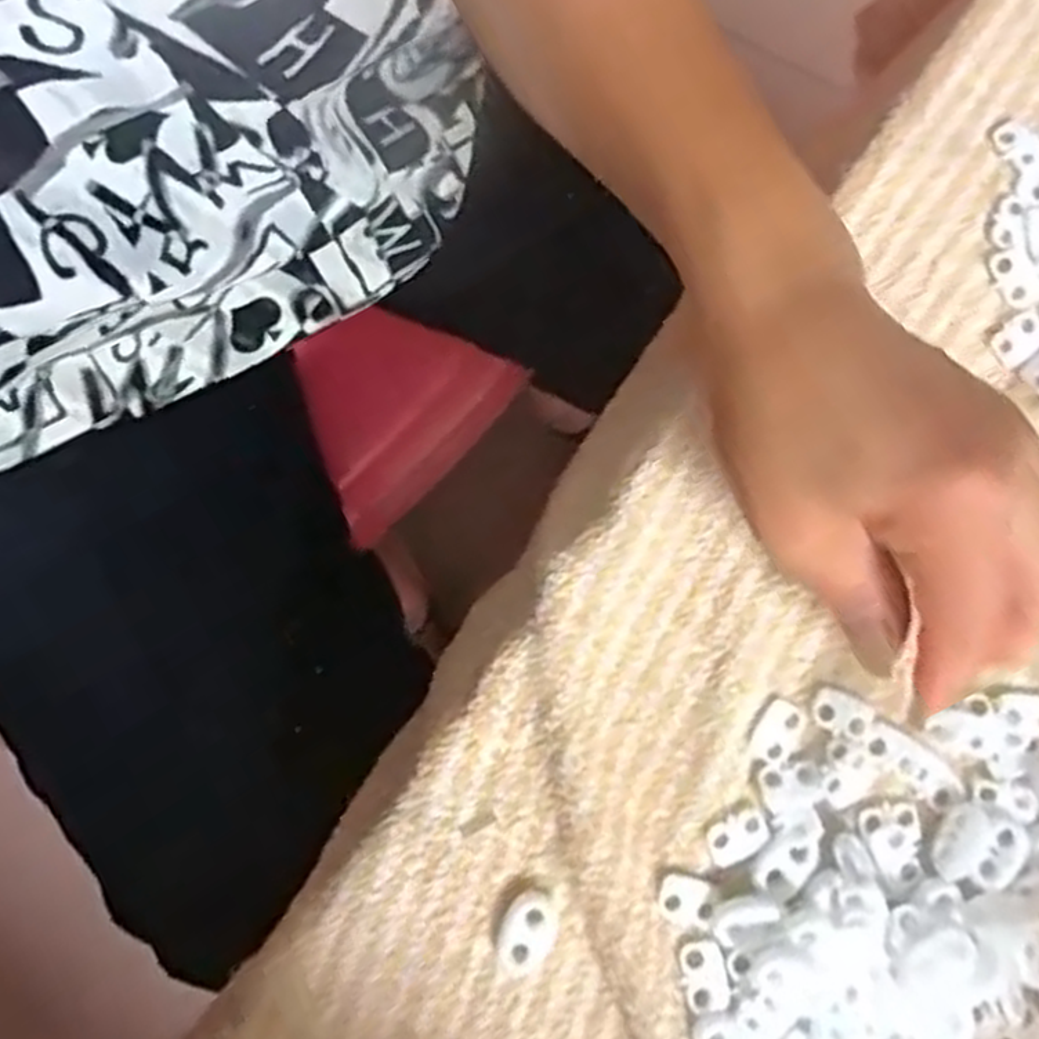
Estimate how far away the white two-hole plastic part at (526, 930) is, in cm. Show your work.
Edges: (546, 889), (509, 972)
Real span: about 2.6 cm
Span in the image = sqrt((546 - 509)^2 + (972 - 889)^2) = 91 px
Focal length: about 1010 px
Distance from the camera = focal length * real span / span in the image = 1010 * 2.6 / 91 = 28.9 cm
